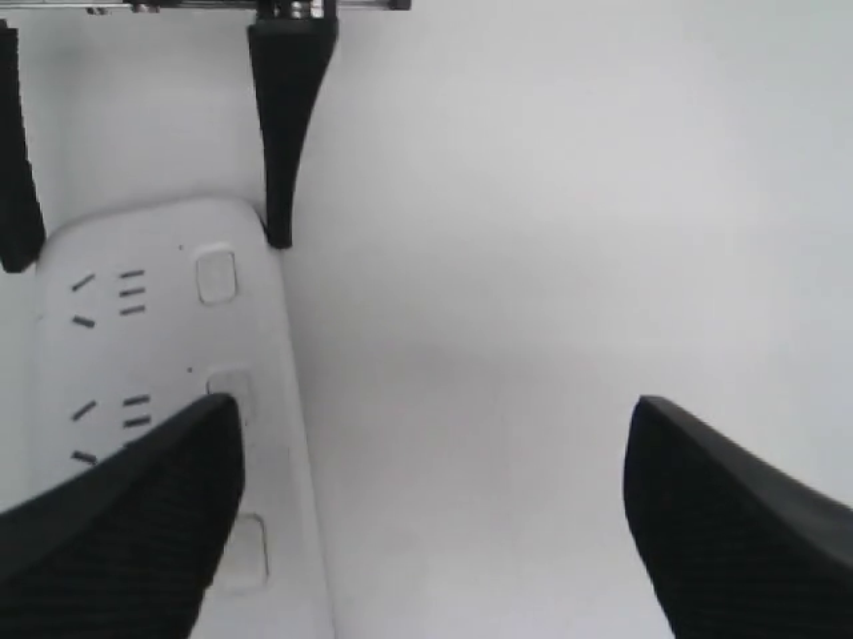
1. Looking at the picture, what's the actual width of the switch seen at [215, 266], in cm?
About 1.1 cm.
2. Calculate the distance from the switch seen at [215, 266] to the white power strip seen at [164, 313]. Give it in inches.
Looks like 0.8 in.
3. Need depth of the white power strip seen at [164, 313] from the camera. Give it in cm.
It's 20.1 cm away.
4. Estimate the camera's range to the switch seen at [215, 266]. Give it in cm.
It's roughly 20.7 cm from the lens.
